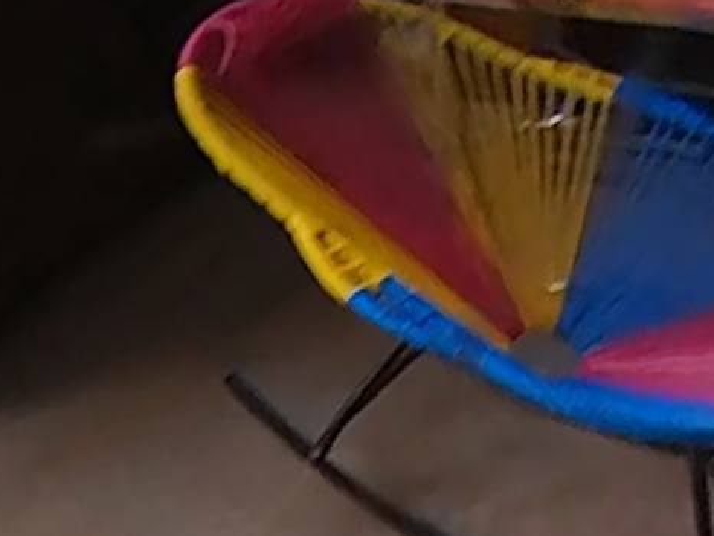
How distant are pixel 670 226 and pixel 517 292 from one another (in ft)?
0.84

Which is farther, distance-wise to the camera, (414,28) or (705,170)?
(414,28)

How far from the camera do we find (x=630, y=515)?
1731mm

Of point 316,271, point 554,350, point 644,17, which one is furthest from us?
point 644,17

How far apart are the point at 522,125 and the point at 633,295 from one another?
337 millimetres

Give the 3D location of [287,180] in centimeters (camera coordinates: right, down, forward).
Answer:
(-8.3, -10.3, 134.5)

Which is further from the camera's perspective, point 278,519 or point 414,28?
point 414,28

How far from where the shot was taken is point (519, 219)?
1775mm

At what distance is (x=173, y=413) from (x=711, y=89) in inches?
44.29

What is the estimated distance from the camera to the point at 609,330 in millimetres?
1590

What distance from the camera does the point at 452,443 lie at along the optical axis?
5.671ft

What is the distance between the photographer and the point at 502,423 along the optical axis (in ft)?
5.74

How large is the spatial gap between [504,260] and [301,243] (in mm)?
528

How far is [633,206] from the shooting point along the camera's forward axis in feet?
5.49

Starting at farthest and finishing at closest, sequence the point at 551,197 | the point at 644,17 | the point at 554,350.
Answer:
the point at 644,17 → the point at 551,197 → the point at 554,350

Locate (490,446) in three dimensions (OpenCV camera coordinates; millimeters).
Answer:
(209, 280, 1743)

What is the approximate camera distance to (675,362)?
147.7 centimetres

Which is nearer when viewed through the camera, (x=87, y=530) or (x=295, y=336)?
(x=87, y=530)

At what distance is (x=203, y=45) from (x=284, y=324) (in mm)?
666

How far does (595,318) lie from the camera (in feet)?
5.26

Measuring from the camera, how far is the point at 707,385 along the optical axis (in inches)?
55.79

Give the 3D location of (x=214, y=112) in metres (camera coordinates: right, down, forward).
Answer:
(-0.180, -0.196, 1.429)

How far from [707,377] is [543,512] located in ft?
1.37
